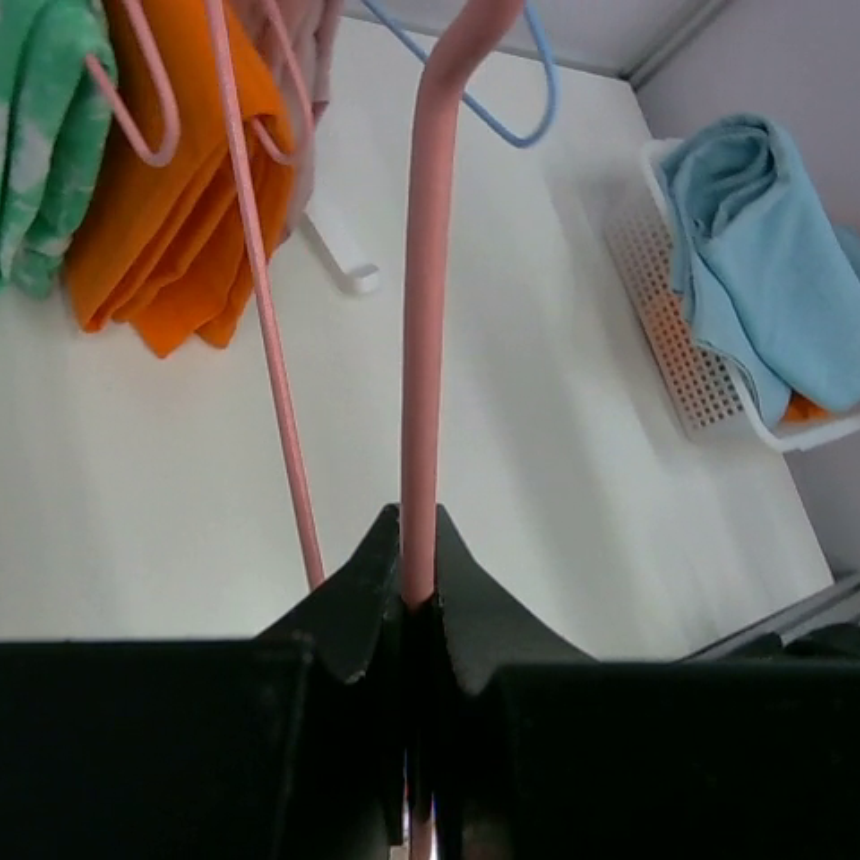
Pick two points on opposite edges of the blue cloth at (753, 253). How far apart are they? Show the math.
Physical size: about 33.4 cm
Edges: (678, 147), (859, 403)
Size in the image = sqrt((859 - 678)^2 + (403 - 147)^2) = 314 px
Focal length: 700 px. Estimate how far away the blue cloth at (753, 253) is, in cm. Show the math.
Depth = focal length * physical size / size in the image = 700 * 33.4 / 314 = 74.5 cm
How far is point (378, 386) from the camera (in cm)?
58.3
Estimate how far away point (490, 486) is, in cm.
60.5
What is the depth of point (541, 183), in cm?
78.2
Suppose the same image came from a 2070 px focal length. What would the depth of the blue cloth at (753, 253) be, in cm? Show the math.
Depth = focal length * physical size / size in the image = 2070 * 33.4 / 314 = 220.2 cm
